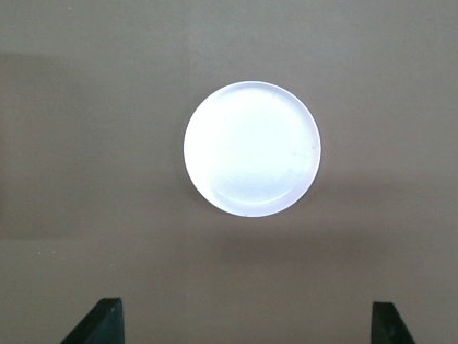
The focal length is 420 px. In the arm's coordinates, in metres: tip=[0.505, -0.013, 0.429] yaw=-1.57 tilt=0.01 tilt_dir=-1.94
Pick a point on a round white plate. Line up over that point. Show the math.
Round white plate: pixel (250, 138)
Where the gripper would land: (264, 163)
Offset right in the image ≈ -0.018 m
Offset up in the image ≈ 0.034 m
Image right, in the arm's axes = (cos(yaw), sin(yaw)) = (cos(-1.57), sin(-1.57)) = (0.001, -1.000)
Image up, in the arm's axes = (-sin(yaw), cos(yaw)) = (1.000, 0.001)
Move = offset right × image right + offset up × image up = -0.018 × (0.001, -1.000) + 0.034 × (1.000, 0.001) = (0.034, 0.018) m
Target = tip + move = (0.505, -0.013) + (0.034, 0.018) = (0.539, 0.005) m
Length of the move = √(0.034² + 0.018²) = 0.038 m
Already lined up (within 0.02 m)? 0.038 ≥ 0.02, so no
